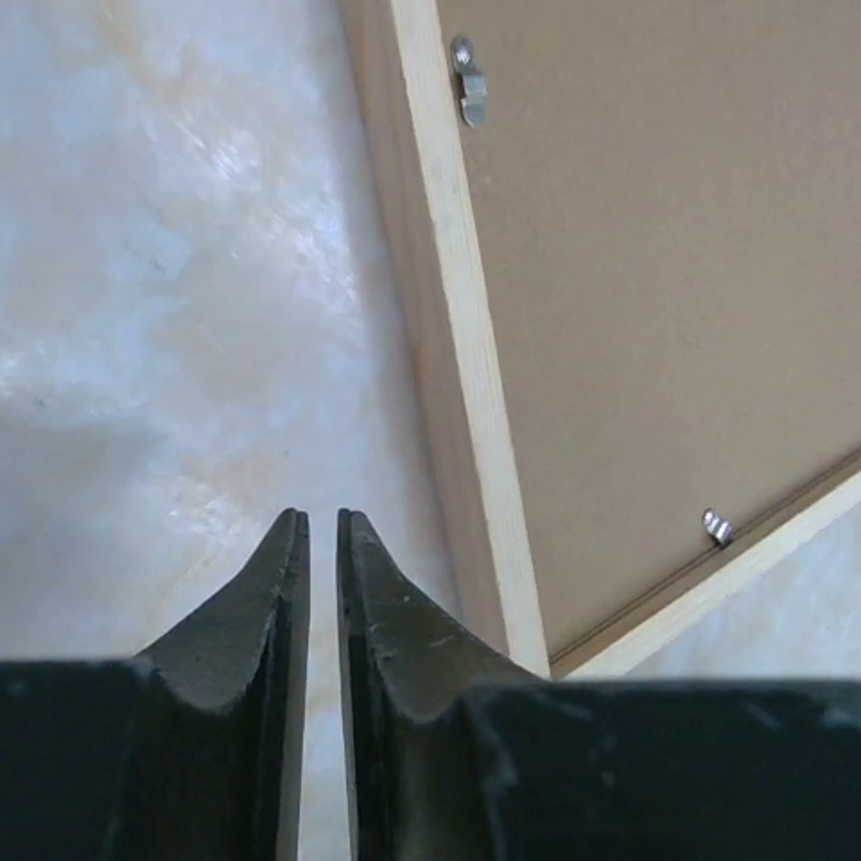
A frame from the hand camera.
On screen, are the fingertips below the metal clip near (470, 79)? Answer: Yes.
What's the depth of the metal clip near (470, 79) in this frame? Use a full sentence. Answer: From the lens, the metal clip near (470, 79) is about 220 mm away.
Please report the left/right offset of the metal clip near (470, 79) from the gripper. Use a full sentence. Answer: Compared with the fingertips, the metal clip near (470, 79) sits off to the side by 42 mm to the right.
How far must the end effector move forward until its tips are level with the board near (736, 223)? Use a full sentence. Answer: In the pointing direction, the distance still to close between the jaws and the board near (736, 223) is 165 mm.
